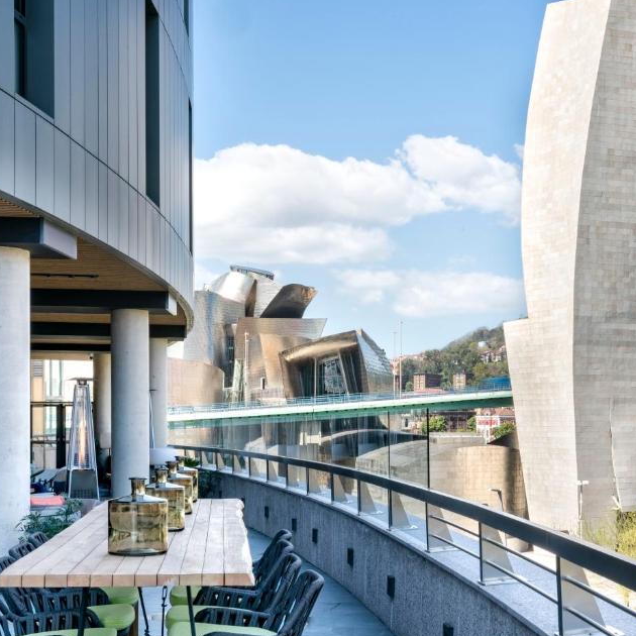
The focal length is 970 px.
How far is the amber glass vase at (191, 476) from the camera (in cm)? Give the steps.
Edges: (176, 456), (198, 497)
Actual size ≈ 37.6 cm
Apparent size = √((198 − 176)² + (497 − 456)²) = 47 px
Distance from the camera = focal length × actual size / apparent size = 970 × 37.6 / 47 = 776.0 cm
